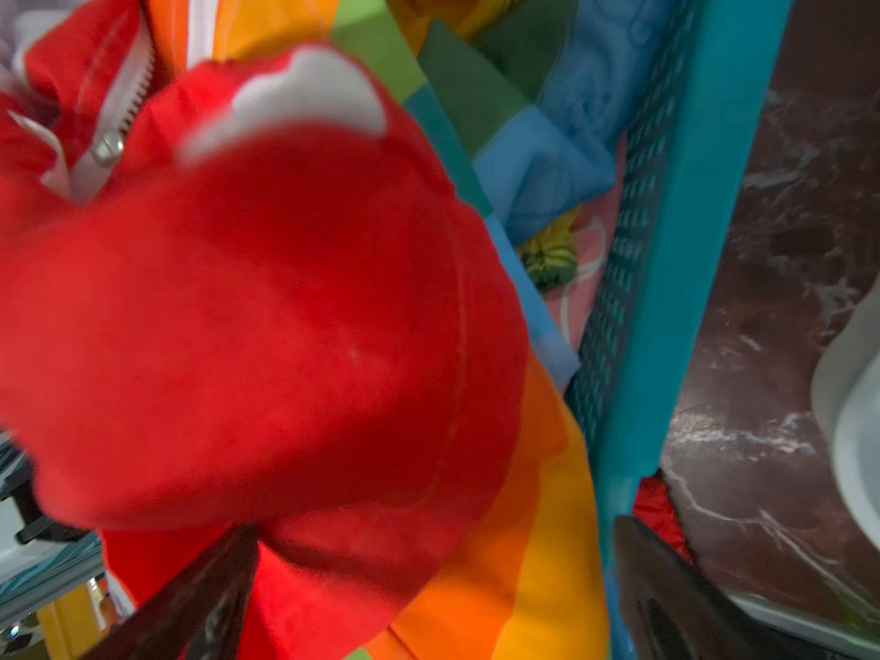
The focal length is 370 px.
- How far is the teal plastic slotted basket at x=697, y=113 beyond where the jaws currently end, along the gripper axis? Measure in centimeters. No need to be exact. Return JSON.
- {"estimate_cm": 5}
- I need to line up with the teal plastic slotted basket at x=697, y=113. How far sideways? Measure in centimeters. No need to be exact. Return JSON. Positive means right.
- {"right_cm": 7}
